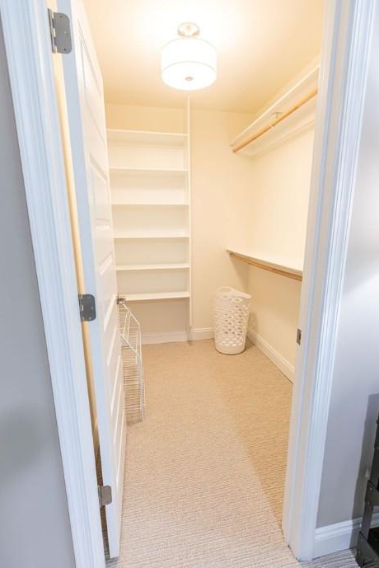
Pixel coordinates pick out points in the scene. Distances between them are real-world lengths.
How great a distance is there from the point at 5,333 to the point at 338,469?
50.8 inches

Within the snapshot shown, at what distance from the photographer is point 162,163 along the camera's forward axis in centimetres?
296

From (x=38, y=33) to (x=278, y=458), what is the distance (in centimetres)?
209

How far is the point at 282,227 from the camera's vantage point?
2553mm

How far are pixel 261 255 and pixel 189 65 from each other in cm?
151

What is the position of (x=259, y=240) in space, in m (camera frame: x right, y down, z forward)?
(0.75, -0.46, 3.04)

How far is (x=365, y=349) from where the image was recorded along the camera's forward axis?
1.03m

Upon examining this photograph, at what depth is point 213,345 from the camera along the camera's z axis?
3.23 m

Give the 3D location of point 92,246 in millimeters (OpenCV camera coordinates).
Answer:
(-304, -116, 912)

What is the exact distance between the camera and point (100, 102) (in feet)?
4.61

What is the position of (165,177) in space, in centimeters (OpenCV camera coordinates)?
(-25, -110, 300)

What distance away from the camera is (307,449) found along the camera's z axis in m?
1.05

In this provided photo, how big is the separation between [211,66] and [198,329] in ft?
8.07

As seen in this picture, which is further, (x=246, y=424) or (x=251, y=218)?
(x=251, y=218)

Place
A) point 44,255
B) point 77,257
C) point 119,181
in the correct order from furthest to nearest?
point 119,181 > point 77,257 > point 44,255

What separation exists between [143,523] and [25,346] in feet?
3.56

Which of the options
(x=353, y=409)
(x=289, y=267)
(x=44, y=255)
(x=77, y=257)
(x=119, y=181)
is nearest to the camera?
(x=44, y=255)

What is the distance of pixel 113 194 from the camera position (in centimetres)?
292

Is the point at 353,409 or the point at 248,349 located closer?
the point at 353,409

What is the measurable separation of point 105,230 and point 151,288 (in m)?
1.90

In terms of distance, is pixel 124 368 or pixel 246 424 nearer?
pixel 246 424

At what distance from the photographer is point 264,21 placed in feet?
5.40

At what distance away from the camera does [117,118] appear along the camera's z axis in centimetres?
283
